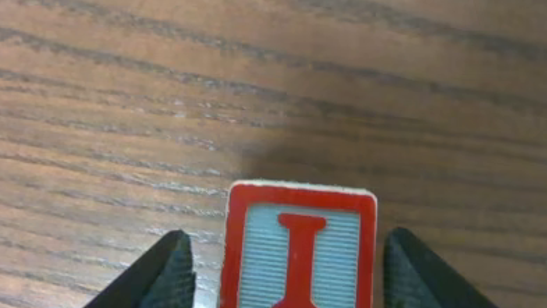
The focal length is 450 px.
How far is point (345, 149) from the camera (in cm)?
12.2
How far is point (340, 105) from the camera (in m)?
0.12
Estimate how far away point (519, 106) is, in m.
0.12
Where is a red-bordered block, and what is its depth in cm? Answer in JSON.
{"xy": [301, 226], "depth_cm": 8.6}
